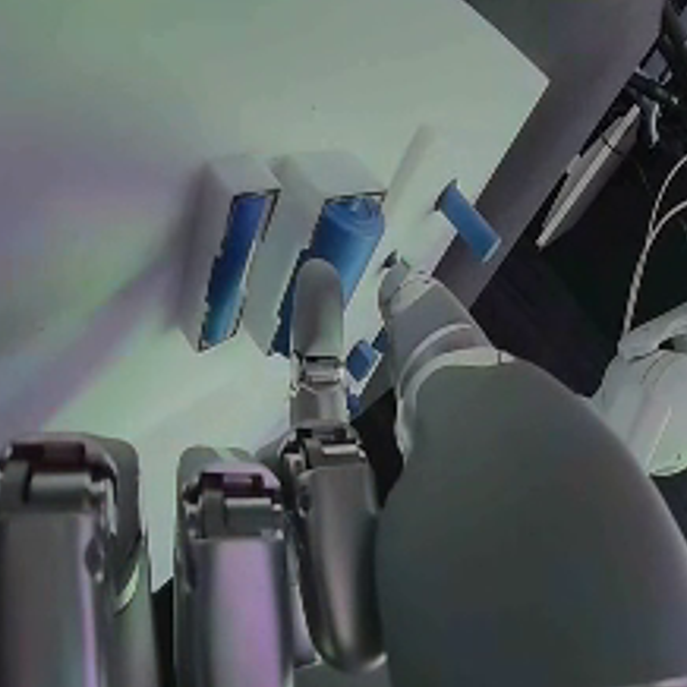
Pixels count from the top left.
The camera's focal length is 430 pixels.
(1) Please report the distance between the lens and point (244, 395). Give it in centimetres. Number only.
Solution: 23.4
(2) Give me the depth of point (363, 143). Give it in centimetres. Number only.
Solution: 16.6
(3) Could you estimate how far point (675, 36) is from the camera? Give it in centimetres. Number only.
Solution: 51.2
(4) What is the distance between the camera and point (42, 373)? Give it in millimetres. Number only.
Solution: 108
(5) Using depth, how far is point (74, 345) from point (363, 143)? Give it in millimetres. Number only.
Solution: 121
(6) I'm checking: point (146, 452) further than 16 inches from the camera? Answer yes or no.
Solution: no
